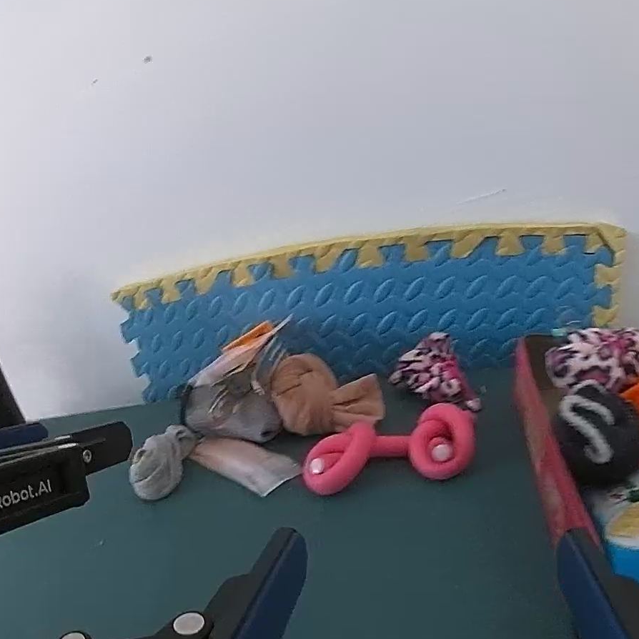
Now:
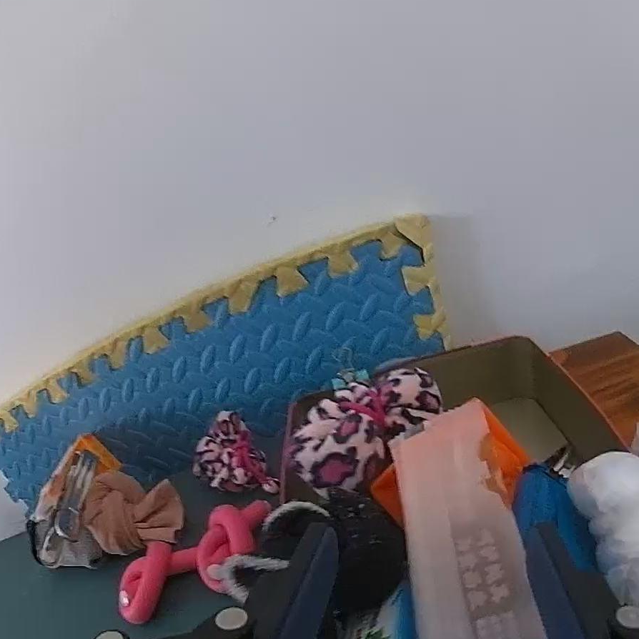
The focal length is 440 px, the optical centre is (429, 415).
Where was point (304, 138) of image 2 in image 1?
[546, 135]
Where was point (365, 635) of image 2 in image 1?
[627, 492]
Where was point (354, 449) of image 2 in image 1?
[609, 367]
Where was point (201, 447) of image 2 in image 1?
[409, 357]
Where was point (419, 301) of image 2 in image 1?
[601, 295]
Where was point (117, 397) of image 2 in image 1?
[309, 299]
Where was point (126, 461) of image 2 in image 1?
hidden
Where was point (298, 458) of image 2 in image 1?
[567, 363]
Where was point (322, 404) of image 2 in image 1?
[582, 332]
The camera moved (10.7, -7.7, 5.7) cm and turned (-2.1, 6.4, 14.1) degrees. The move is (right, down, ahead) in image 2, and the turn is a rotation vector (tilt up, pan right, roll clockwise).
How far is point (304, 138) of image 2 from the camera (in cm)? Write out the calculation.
In image 1: (546, 135)
Lens distortion: too large to triangulate
Estimated depth ≈ 30.2 cm
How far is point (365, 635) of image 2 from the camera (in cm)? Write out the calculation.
In image 1: (627, 492)
Lens distortion: too large to triangulate
Estimated depth ≈ 15.2 cm
